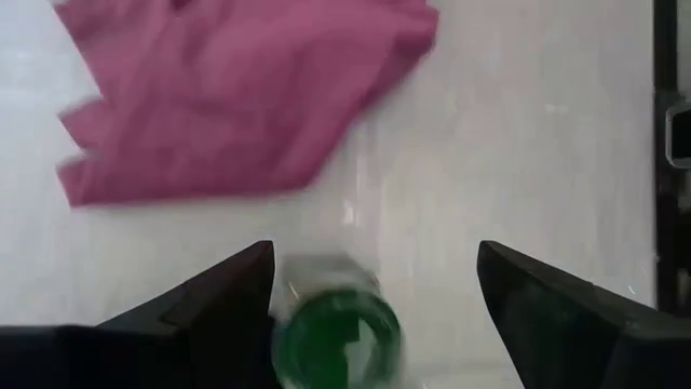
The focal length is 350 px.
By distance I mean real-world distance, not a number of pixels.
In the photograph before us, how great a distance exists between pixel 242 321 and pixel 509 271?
6.7 centimetres

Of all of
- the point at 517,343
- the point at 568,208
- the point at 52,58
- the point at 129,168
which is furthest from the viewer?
the point at 568,208

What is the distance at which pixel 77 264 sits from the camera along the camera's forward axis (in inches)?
7.87

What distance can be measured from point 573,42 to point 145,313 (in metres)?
0.318

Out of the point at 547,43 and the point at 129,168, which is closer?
the point at 129,168

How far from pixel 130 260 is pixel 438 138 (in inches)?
8.21

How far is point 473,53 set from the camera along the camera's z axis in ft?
0.812

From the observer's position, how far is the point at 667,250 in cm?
26.1

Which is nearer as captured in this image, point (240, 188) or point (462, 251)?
point (240, 188)

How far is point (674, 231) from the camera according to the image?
26.2 cm

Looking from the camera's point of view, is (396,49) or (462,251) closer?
(396,49)

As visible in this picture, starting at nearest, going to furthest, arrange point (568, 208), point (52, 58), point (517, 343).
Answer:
point (517, 343), point (52, 58), point (568, 208)

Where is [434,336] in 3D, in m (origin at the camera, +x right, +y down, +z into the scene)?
(0.057, 0.092, 0.230)

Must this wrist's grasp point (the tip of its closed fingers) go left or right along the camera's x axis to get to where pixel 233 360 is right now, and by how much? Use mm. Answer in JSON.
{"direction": "left", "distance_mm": 35}

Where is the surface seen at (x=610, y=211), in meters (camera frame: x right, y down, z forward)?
(0.195, 0.010, 0.257)

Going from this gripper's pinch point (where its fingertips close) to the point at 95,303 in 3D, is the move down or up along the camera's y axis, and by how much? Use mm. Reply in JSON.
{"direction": "down", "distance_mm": 42}

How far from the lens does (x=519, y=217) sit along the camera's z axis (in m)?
0.245

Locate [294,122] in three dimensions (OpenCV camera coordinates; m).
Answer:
(-0.029, -0.041, 0.191)

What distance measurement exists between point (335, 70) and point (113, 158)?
0.125 metres

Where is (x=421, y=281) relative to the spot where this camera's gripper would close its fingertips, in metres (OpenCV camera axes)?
(0.039, 0.036, 0.122)

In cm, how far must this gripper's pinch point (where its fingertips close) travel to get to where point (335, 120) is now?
10.5

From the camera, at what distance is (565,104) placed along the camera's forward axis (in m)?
0.256

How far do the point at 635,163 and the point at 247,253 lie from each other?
0.985 ft

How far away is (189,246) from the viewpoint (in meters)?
0.210

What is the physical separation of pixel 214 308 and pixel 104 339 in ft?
0.087

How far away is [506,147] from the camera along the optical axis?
0.247m

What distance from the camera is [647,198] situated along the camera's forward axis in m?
0.262
